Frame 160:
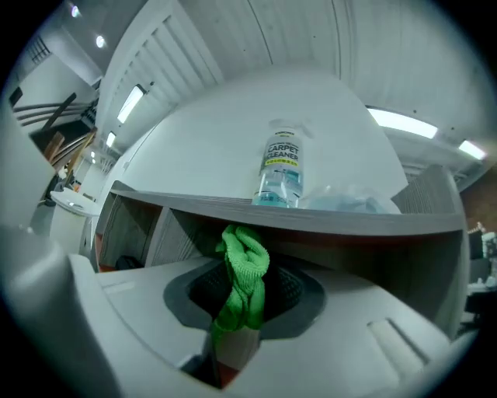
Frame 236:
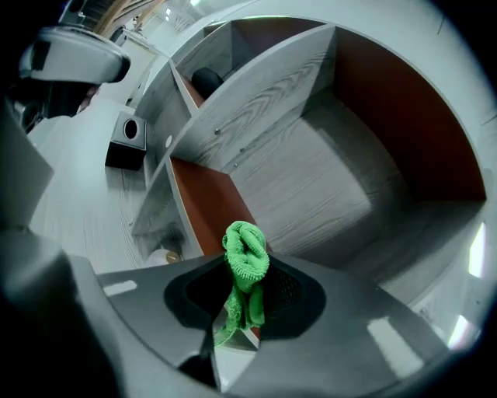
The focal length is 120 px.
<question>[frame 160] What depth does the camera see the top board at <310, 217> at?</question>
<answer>5.4 centimetres</answer>
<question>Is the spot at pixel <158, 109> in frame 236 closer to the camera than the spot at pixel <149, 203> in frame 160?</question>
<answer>no</answer>
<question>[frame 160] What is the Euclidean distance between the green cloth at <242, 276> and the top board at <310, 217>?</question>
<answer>5.3 centimetres</answer>
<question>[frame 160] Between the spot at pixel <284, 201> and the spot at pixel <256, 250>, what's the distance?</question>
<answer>6.5 centimetres</answer>
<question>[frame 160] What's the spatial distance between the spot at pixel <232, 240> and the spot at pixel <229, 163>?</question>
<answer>24.4 centimetres</answer>
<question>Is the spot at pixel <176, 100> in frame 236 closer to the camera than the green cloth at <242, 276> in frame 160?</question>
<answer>no</answer>
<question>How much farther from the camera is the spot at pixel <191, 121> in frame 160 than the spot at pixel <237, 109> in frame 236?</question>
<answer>47.5 centimetres</answer>
